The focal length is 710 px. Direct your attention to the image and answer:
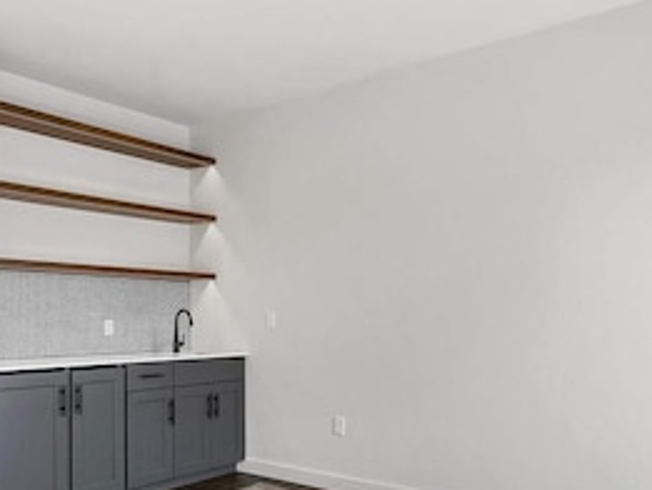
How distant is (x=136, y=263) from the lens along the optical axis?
505cm

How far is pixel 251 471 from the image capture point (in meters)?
4.85

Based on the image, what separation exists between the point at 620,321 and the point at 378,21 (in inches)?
74.6

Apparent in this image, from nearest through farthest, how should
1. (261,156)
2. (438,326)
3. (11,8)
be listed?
(11,8), (438,326), (261,156)

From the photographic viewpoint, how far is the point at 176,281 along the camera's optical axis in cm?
533

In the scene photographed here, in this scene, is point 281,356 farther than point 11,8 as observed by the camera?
Yes

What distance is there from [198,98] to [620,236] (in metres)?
2.78

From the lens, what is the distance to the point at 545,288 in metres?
3.82

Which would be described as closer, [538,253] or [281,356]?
[538,253]

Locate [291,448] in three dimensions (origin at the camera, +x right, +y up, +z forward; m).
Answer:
(-0.25, -1.40, 4.70)

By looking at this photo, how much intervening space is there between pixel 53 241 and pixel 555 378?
10.3 ft

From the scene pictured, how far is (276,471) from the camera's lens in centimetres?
472

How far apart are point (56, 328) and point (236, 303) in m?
1.30

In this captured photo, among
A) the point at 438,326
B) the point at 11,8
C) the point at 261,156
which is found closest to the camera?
the point at 11,8

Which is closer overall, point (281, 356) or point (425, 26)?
point (425, 26)

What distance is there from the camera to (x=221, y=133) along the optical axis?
535cm

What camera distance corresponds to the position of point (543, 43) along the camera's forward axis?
397 cm

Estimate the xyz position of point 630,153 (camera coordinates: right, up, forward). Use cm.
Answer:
(142, 41, 365)

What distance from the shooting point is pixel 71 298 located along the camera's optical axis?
4.55 m

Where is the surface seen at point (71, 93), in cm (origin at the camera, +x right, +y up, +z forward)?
(-169, 98, 465)

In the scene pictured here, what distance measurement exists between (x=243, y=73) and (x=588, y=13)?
188 centimetres

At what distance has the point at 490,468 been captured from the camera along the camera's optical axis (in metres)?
3.88

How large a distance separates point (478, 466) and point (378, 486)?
663mm
